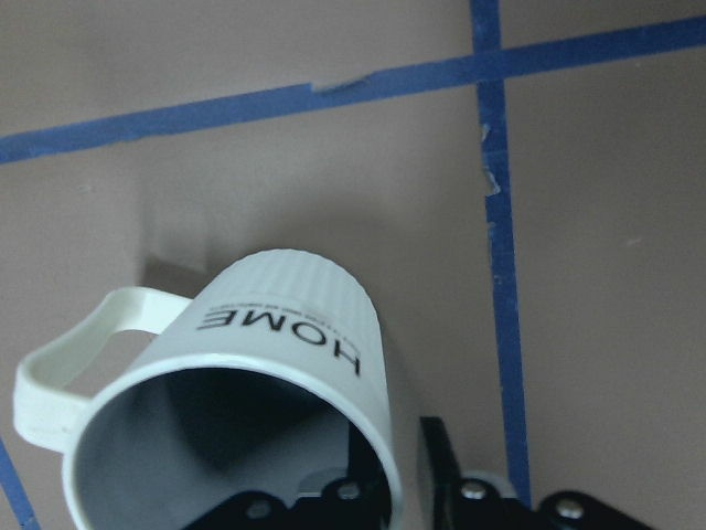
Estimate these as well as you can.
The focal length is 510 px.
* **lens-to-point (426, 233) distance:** 202 millimeters
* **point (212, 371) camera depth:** 205 millimeters
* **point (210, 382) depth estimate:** 201 millimeters
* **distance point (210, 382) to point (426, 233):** 103 millimeters
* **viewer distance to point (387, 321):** 214 millimeters
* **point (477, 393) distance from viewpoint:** 224 millimeters
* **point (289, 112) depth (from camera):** 189 millimeters
